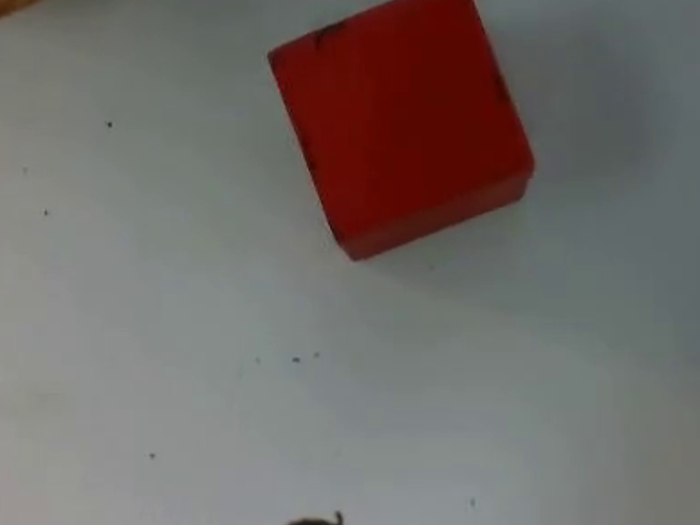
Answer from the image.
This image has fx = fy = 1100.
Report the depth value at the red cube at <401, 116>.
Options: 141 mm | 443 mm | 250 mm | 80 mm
250 mm

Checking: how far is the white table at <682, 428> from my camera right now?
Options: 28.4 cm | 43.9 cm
28.4 cm

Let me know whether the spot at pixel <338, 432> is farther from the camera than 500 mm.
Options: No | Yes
No

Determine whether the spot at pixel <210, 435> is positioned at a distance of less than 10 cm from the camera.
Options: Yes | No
No

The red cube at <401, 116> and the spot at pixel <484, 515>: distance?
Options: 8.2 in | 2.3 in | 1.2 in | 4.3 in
4.3 in

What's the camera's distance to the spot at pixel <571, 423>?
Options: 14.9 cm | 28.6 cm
28.6 cm

